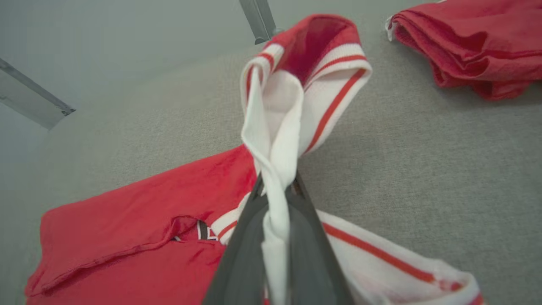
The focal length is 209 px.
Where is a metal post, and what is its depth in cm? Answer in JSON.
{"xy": [258, 18], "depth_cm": 56.3}
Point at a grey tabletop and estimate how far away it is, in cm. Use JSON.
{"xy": [424, 169], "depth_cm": 15.6}
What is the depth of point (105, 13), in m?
0.577
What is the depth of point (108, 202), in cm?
22.5
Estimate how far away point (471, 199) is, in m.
0.138
